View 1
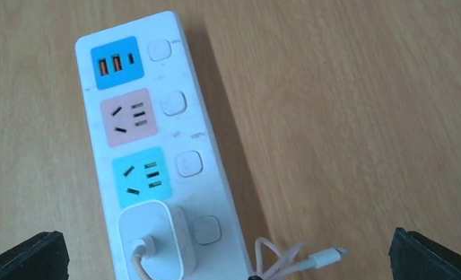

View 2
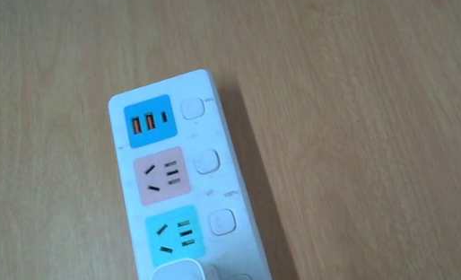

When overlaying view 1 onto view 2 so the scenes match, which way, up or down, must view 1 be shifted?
down
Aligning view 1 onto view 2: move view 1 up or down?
down
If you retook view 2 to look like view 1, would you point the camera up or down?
down
